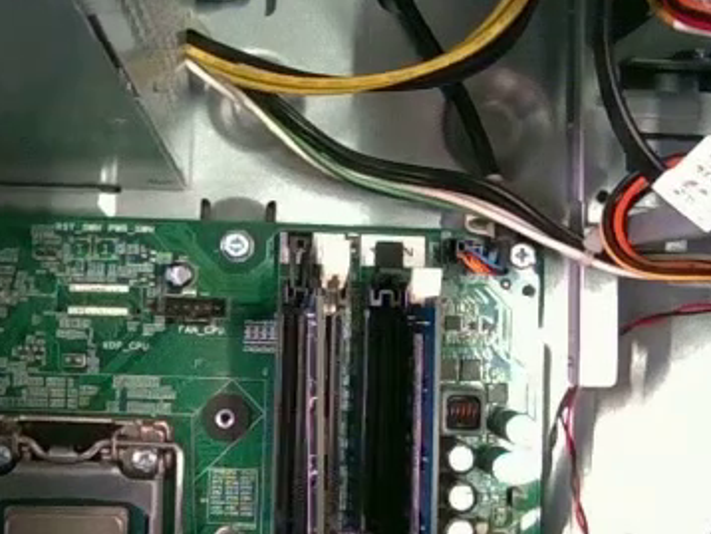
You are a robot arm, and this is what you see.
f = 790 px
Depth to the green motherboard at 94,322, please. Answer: Measured from the camera, the green motherboard at 94,322 is 19.2 cm away.
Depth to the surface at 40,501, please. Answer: Measured from the camera, the surface at 40,501 is 18.3 cm away.
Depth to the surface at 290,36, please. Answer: Measured from the camera, the surface at 290,36 is 21.3 cm away.
